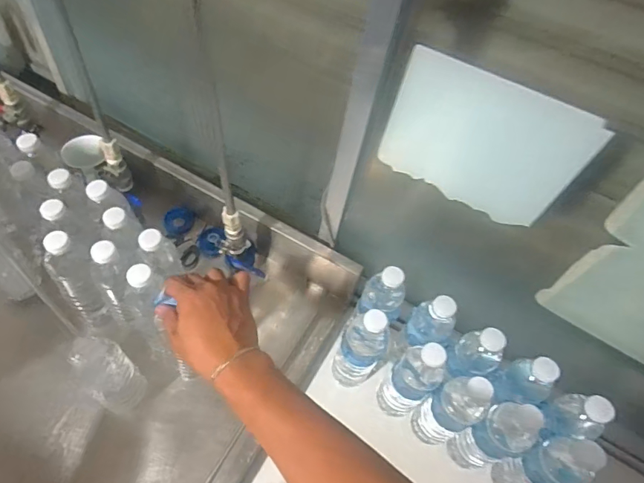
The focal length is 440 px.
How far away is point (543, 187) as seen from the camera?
513 millimetres

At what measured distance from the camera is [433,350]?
593 mm

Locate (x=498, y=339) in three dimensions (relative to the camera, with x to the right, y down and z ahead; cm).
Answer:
(23.8, 13.4, 62.3)

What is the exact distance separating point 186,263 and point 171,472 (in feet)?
1.154

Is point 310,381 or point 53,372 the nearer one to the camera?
point 53,372

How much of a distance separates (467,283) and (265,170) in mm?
418

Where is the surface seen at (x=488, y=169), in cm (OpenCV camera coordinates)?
(19.6, -8.5, 54.4)

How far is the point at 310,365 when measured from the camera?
77.1cm

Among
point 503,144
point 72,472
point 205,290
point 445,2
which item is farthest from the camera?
point 445,2

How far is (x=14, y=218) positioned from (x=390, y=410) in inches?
28.88

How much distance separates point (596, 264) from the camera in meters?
0.555

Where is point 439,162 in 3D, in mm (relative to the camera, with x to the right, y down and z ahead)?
(146, -99, 567)

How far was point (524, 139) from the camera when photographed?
0.500 meters

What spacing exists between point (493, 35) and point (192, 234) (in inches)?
24.14

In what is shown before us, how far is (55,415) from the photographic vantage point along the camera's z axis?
62.8cm

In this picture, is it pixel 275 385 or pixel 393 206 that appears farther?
pixel 393 206

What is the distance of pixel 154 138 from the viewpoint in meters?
0.900

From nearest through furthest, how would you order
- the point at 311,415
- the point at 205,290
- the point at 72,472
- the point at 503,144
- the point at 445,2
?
the point at 311,415, the point at 205,290, the point at 503,144, the point at 72,472, the point at 445,2

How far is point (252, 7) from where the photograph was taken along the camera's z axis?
2.841 ft

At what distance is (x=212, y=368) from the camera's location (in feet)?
1.436

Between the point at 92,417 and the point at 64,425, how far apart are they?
0.133 ft

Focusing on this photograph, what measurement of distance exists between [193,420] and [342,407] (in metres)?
0.243

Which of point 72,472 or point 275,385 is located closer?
point 275,385
